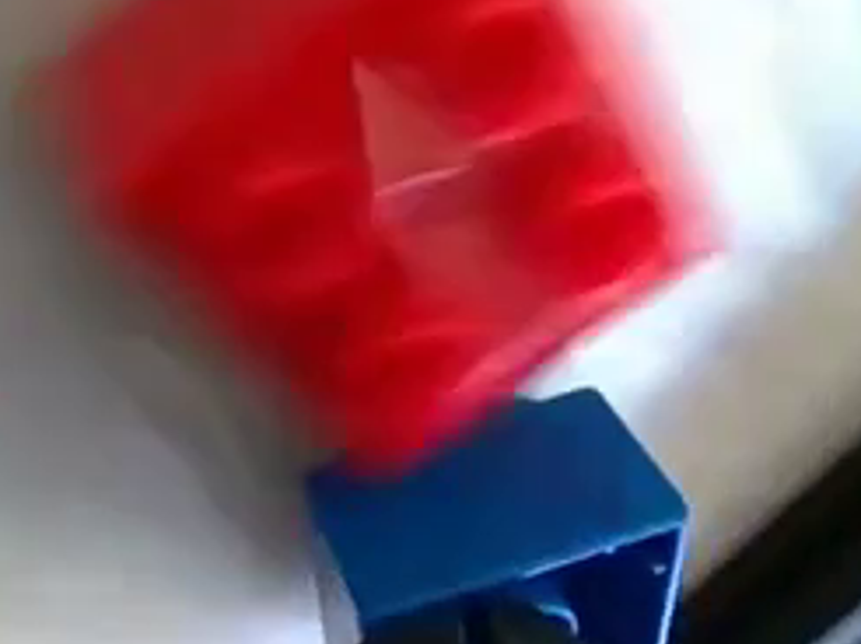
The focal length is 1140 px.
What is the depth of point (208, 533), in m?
0.111
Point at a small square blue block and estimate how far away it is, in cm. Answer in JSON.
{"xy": [544, 512], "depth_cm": 9.9}
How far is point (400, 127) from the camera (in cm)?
7.7
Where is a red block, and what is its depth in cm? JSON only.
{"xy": [365, 141], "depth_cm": 7.6}
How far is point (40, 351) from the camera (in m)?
0.092
